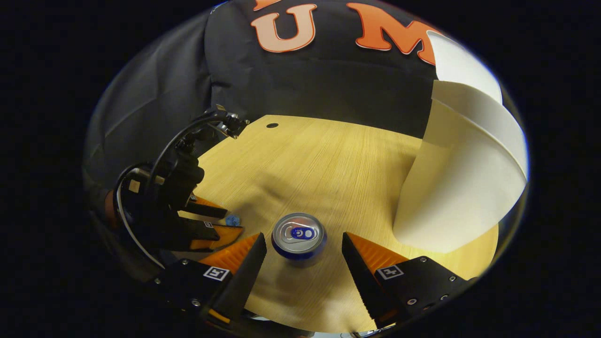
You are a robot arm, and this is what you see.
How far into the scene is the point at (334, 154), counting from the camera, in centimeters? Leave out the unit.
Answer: 40.6
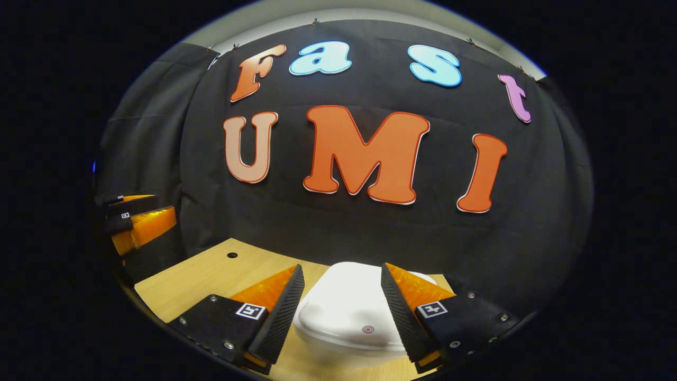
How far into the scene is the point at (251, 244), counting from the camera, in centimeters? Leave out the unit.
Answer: 75.1
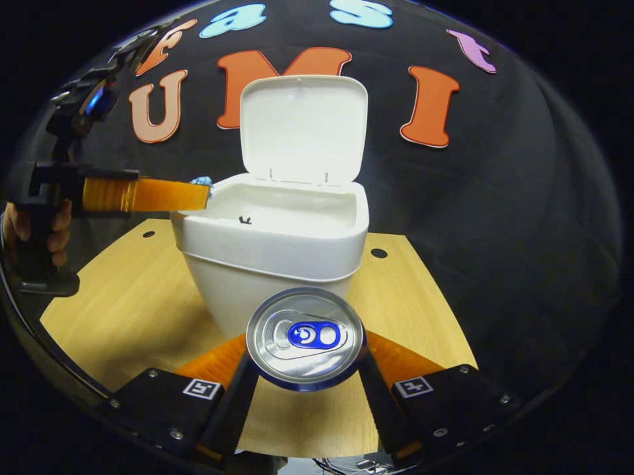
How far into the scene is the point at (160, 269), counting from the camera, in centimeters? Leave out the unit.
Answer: 46.9
